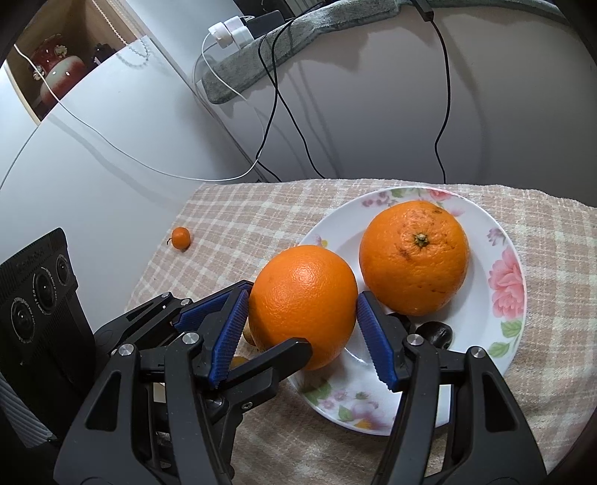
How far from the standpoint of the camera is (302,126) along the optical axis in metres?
0.42

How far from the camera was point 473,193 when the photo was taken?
0.17 m

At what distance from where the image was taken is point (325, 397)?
0.380ft

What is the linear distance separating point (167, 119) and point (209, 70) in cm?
13.9

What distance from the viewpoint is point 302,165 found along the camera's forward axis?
0.52m

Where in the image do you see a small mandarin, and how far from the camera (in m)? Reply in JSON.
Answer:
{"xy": [181, 237], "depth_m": 0.338}

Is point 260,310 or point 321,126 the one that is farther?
point 321,126

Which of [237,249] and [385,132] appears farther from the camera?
[385,132]

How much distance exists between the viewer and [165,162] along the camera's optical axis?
415 millimetres

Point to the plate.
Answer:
[503,358]

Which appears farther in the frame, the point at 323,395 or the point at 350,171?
the point at 350,171

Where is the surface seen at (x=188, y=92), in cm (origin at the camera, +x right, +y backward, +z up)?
(-26.0, -41.3, 33.4)

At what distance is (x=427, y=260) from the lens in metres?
0.11

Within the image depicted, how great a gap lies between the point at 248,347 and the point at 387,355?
16.2 centimetres

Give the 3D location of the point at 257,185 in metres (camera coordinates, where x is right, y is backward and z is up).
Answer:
(-0.065, -0.343, 0.077)

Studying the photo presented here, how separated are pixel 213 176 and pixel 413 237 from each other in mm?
510

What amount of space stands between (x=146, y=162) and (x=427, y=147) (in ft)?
1.75

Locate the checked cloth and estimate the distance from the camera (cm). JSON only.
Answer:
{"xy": [238, 216], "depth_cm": 32.4}

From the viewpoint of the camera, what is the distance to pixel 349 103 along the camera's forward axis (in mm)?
324

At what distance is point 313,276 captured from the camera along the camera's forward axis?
0.371 feet
